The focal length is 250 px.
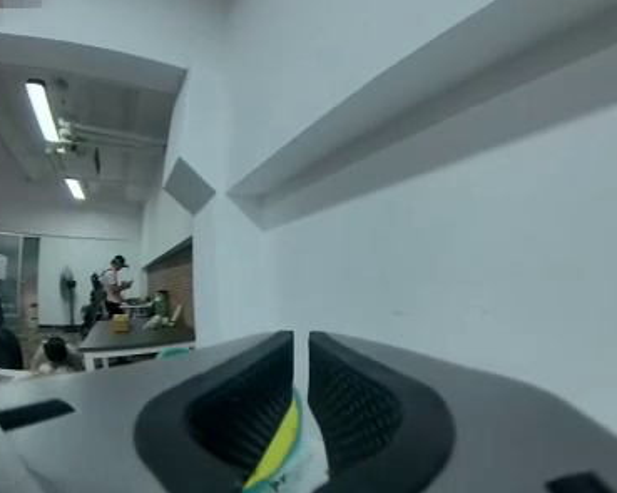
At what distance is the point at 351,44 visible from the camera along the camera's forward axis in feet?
1.37

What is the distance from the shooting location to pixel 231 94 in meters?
0.94

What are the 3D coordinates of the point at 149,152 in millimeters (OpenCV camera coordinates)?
(-2206, -1235, 2958)

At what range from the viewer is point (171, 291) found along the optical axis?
2731 millimetres

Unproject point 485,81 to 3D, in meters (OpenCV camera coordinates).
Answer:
(0.348, -0.303, 0.364)

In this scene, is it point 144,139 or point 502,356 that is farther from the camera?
point 144,139

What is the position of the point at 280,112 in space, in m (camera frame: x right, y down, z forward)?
(-0.078, -0.366, 0.628)

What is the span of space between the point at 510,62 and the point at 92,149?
13.246 ft

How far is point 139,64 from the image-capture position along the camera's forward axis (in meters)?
0.88

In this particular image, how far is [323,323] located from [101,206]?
6421 mm

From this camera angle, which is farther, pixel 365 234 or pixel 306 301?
pixel 306 301

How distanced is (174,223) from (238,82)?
4.702 ft

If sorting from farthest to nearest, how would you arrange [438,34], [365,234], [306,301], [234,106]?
[234,106] → [306,301] → [365,234] → [438,34]

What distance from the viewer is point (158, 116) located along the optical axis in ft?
8.46

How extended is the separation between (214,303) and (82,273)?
231.51 inches

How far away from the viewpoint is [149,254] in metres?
3.51

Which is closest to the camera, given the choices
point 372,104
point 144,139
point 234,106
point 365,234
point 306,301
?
point 372,104

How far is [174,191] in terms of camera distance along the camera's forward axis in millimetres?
1112

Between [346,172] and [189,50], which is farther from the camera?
[189,50]

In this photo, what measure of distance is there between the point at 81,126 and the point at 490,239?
355.2 cm

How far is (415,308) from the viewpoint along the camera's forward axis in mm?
523

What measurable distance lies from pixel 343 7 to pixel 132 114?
10.710 feet

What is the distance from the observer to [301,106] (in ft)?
1.81
